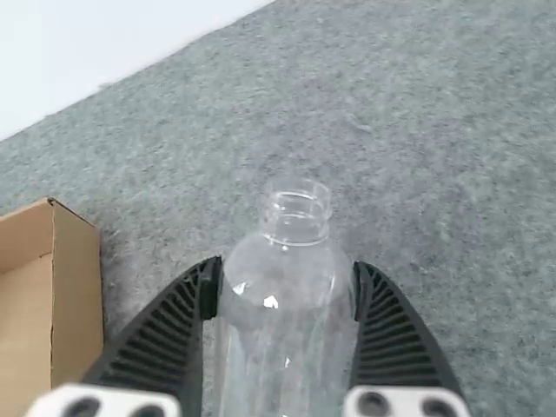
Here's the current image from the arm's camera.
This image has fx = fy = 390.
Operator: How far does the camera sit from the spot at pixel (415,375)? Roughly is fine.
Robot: The spot at pixel (415,375) sits about 3 inches away.
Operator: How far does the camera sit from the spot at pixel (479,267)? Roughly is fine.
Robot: The spot at pixel (479,267) sits about 9 inches away.
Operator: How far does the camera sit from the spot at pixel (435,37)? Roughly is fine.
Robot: The spot at pixel (435,37) sits about 13 inches away.
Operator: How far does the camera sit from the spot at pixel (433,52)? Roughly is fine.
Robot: The spot at pixel (433,52) sits about 13 inches away.
